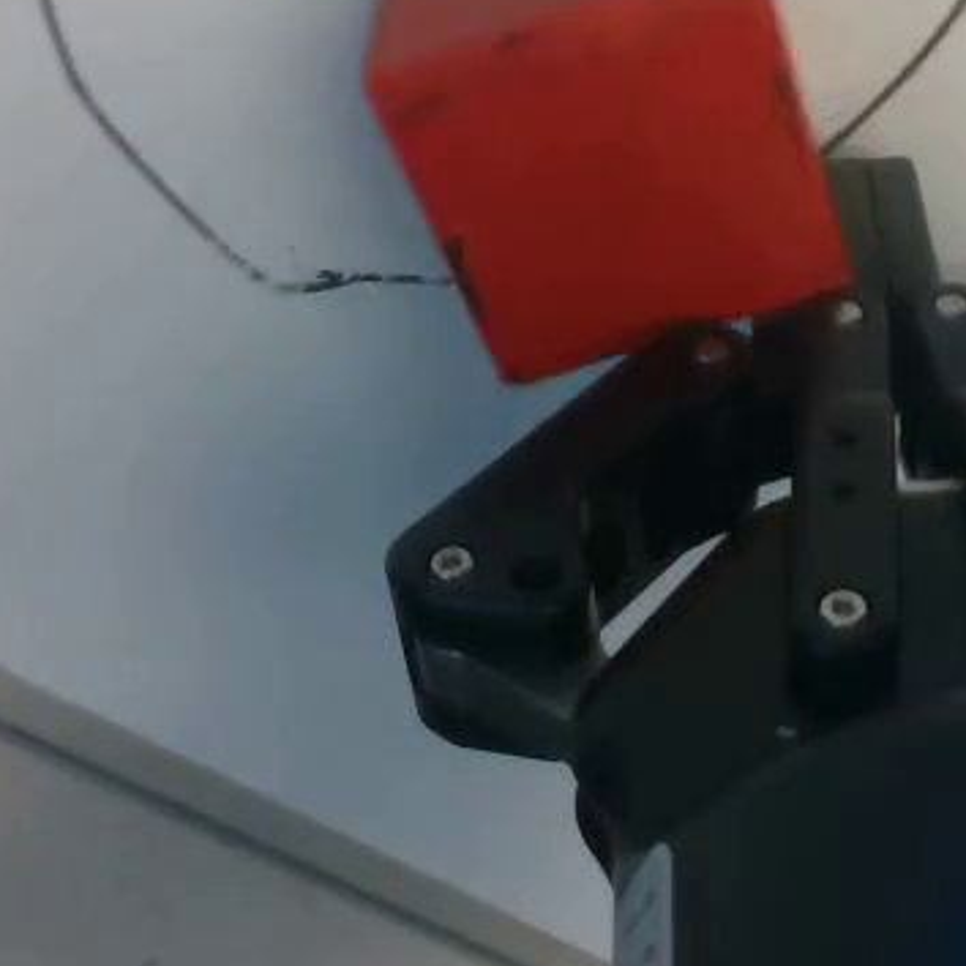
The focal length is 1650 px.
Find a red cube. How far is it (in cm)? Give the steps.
Position in the image: (585, 88)
Edges: (403, 162), (786, 51)
Size in pixels = sqrt((786 - 403)^2 + (162 - 51)^2) = 399 px
Real size ≈ 4.6 cm
Distance from the camera = focal length * real size / size in pixels = 1650 * 4.6 / 399 = 19.0 cm
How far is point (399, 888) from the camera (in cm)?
37.9
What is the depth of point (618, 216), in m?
0.196
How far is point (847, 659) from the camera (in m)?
0.139
